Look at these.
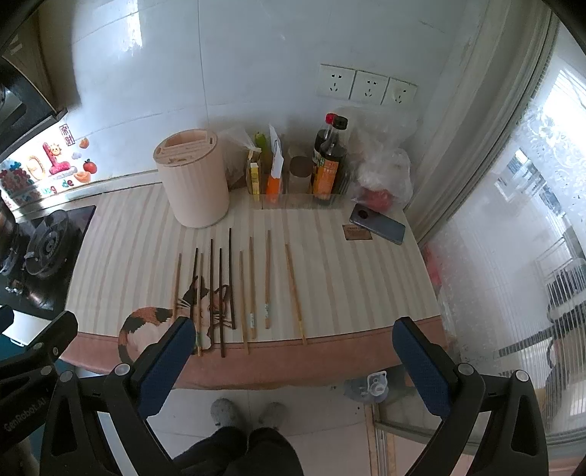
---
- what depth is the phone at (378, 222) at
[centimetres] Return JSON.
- {"value_cm": 62.4}
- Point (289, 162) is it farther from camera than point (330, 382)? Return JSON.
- {"value": true}
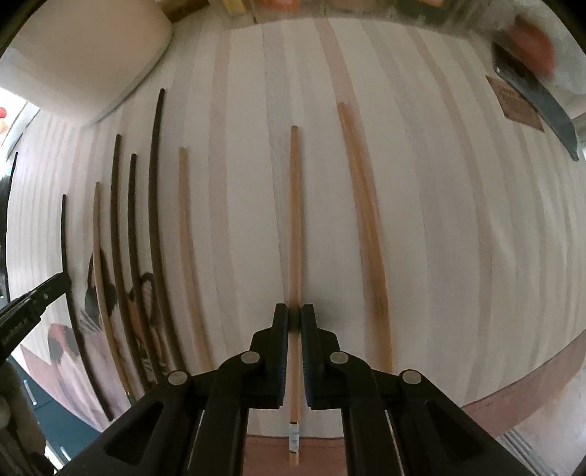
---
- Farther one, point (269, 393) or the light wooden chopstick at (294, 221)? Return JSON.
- {"value": "light wooden chopstick at (294, 221)"}
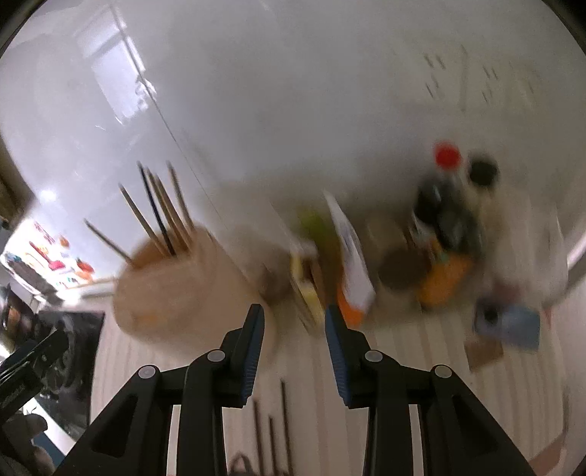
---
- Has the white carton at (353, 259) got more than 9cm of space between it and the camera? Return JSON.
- {"value": true}
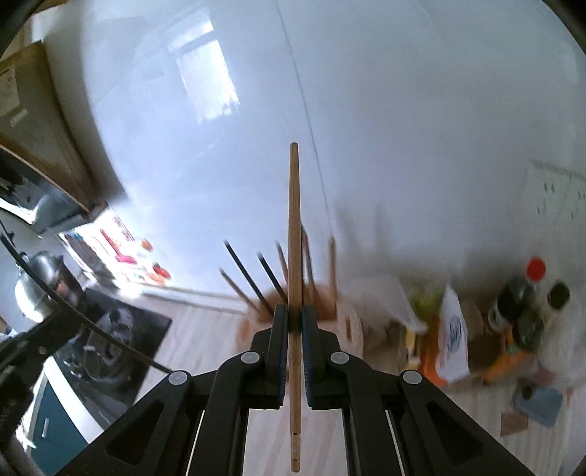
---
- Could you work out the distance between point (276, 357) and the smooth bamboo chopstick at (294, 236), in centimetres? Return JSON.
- {"value_cm": 7.9}
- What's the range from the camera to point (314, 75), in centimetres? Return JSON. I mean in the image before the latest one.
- {"value_cm": 20.2}
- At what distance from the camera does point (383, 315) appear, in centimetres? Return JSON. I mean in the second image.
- {"value_cm": 13.5}
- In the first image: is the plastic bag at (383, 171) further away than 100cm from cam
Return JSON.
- {"value": false}
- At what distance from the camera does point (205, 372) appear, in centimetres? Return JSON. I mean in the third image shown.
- {"value_cm": 6.3}
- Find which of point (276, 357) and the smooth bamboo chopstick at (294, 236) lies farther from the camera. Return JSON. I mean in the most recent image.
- {"value": "smooth bamboo chopstick at (294, 236)"}
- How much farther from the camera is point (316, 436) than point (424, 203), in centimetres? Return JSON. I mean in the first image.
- {"value_cm": 18.9}
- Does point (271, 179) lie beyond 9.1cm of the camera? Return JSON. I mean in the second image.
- {"value": true}
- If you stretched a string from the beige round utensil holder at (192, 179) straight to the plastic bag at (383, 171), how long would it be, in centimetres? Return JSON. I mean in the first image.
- {"value_cm": 44.6}
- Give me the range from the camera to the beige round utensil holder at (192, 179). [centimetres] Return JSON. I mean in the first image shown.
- {"value_cm": 45.8}
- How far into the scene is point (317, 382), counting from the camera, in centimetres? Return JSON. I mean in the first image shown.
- {"value_cm": 42.3}
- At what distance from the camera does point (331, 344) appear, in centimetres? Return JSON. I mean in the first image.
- {"value_cm": 44.2}
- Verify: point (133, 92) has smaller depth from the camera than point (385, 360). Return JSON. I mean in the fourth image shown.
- {"value": true}
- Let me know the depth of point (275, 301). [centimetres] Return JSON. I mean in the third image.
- {"value_cm": 41.9}
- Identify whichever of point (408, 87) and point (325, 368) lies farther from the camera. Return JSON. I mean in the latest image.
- {"value": "point (408, 87)"}
